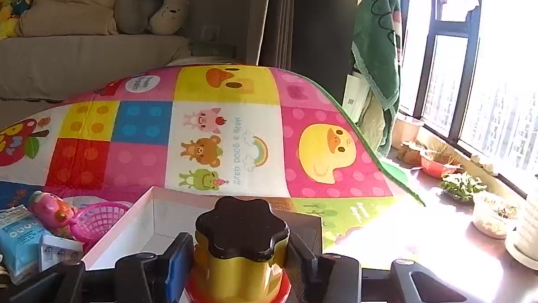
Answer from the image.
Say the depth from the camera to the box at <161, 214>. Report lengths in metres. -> 0.378 metres.
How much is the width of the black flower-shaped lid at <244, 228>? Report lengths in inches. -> 1.3 inches.
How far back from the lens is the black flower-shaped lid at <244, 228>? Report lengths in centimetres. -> 11.8 centimetres.
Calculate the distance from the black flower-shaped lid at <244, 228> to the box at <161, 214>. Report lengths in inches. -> 10.9 inches.
